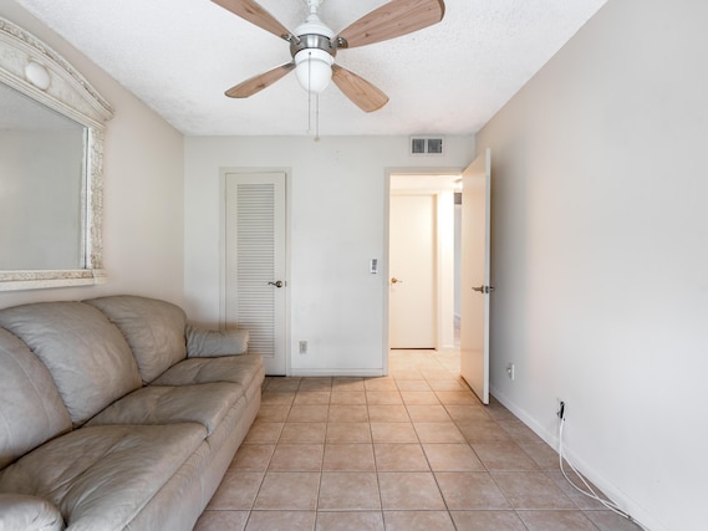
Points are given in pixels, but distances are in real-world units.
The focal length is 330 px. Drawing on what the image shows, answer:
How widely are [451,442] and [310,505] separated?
1.00m

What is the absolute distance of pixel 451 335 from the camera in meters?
4.44

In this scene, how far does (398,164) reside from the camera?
10.9 ft

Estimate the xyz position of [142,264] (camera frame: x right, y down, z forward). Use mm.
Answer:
(-1686, -11, 2617)

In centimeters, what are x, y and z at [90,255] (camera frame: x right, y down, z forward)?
(-164, -6, 204)

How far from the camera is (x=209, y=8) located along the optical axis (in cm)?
166

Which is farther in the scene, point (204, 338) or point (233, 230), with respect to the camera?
point (233, 230)

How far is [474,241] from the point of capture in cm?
288

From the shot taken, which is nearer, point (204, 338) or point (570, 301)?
point (570, 301)

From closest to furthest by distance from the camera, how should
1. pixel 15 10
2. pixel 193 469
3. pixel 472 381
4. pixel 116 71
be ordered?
pixel 193 469 < pixel 15 10 < pixel 116 71 < pixel 472 381

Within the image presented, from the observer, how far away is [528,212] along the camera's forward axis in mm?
2361

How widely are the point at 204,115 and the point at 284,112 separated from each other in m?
0.70

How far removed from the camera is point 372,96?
6.42ft

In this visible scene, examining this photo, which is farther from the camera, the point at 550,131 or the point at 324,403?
the point at 324,403

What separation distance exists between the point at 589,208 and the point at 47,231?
288 cm

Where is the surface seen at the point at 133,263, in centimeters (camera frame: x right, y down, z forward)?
(-168, -2, 251)

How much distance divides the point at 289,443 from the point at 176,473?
93 centimetres

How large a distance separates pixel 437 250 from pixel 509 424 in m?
2.43

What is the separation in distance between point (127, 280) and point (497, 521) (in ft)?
8.90

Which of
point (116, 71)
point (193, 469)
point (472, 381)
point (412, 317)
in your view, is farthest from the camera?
point (412, 317)

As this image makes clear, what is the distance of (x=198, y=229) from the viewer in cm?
331

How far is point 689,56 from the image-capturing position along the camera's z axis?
125cm

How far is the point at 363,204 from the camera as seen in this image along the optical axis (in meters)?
3.32
